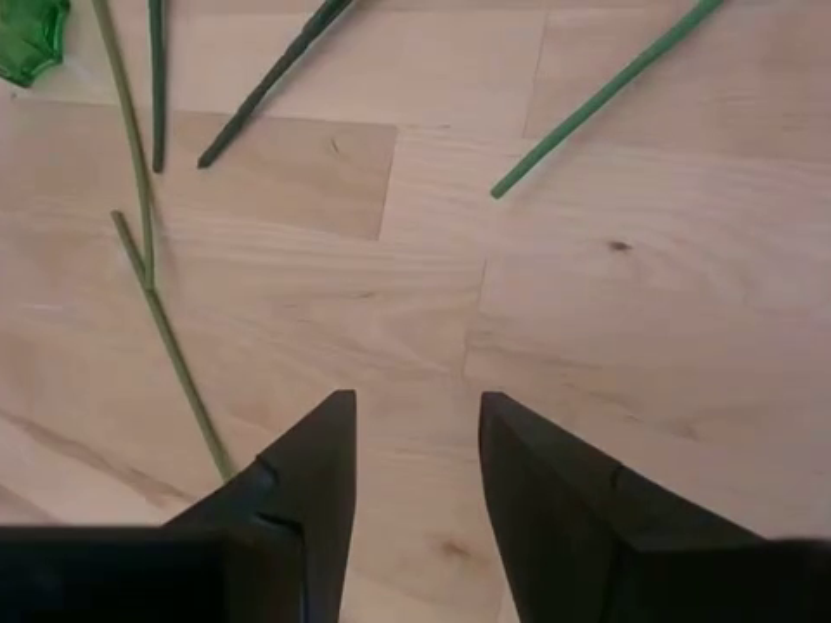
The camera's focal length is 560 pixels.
[request] I'm trying to aim at the green vase at pixel [4, 33] — tell me the sideways and up/down shift. Round it.
[reply] 21 cm left; 9 cm up
